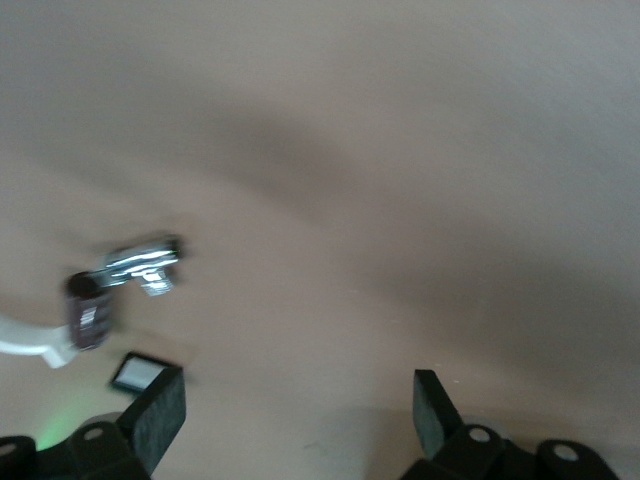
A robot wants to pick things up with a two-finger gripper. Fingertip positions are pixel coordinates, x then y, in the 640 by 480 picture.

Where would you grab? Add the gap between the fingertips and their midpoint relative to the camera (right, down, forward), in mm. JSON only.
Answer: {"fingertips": [[141, 210], [156, 303]], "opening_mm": 84, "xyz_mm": [-124, 12, 277]}

